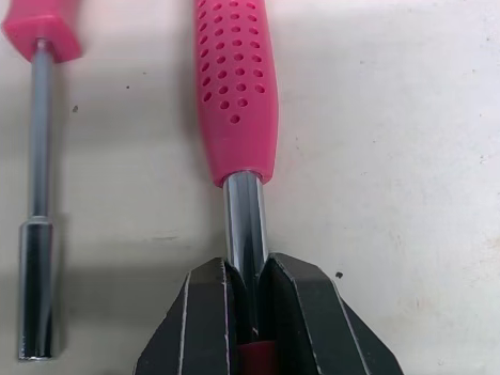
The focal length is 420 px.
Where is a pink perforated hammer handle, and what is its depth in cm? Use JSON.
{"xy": [233, 52], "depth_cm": 10.4}
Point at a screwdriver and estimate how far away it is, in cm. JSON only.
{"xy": [38, 24], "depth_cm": 11.4}
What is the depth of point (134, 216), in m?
0.110
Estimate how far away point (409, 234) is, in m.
0.103
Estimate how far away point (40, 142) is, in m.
0.111
